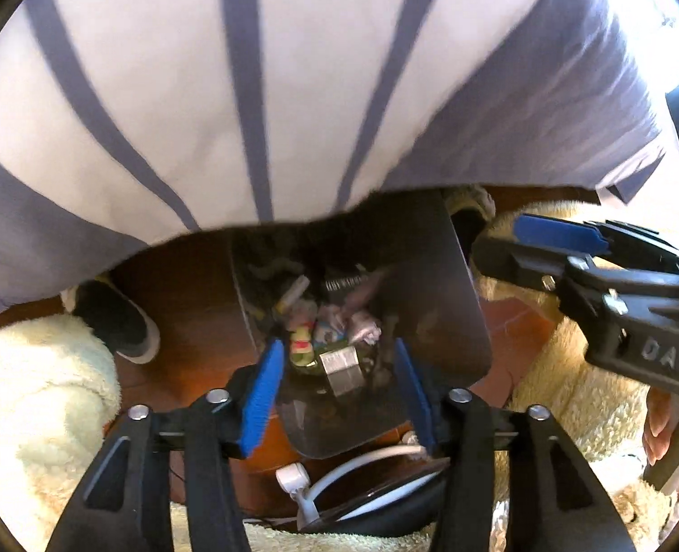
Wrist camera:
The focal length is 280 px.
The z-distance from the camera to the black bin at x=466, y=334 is 242 mm.
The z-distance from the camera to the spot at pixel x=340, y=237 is 426 mm.
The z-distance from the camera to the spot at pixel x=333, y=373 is 382 mm.
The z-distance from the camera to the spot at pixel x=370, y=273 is 411 mm.
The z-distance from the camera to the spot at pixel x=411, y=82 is 88 mm.
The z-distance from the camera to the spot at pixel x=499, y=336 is 495 mm.
